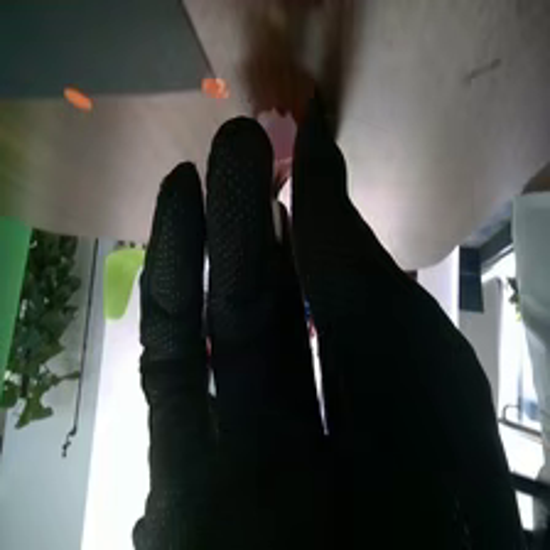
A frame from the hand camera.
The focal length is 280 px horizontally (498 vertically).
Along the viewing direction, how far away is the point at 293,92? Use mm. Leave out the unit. 142
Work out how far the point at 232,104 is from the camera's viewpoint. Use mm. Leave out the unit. 156
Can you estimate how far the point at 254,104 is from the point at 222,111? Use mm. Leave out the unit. 21
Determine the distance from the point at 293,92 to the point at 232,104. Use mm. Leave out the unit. 37
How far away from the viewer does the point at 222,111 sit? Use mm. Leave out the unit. 162
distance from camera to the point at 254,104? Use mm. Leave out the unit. 153
